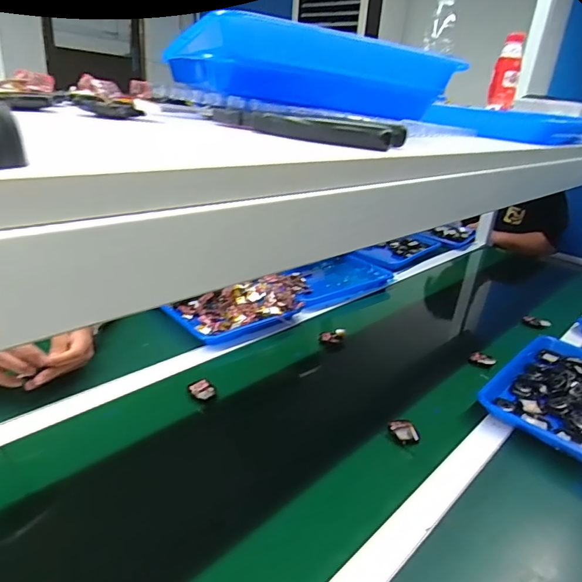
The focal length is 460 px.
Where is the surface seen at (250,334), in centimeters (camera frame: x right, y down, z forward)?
(-7.8, 8.4, 87.4)

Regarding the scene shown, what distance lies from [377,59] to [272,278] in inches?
26.60

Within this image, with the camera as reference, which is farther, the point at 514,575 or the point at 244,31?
the point at 514,575

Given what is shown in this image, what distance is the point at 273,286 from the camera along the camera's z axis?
3.356 feet

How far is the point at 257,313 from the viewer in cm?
90.4

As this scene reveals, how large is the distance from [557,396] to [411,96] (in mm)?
563

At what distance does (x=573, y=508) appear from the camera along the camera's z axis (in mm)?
581

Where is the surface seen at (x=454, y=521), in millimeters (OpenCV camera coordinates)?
(193, 271, 536)

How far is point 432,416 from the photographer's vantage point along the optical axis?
668mm

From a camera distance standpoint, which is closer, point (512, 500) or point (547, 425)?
point (512, 500)

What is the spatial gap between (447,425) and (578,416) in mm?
213

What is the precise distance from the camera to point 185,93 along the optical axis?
0.44 metres

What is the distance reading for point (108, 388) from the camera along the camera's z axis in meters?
0.69

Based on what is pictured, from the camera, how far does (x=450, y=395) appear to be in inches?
33.44

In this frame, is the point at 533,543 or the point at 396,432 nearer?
the point at 533,543

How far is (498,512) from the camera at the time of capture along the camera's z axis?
55.1 centimetres

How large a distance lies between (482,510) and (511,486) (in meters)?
0.07

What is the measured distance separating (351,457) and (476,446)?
9.43 inches

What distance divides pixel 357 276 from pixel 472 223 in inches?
28.99

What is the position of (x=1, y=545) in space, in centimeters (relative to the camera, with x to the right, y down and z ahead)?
(-52.3, 45.9, 82.3)

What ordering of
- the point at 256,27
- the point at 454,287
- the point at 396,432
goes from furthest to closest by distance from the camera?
the point at 454,287 > the point at 396,432 > the point at 256,27

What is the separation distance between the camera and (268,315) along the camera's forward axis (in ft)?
3.00

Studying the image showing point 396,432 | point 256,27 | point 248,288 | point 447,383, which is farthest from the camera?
point 248,288
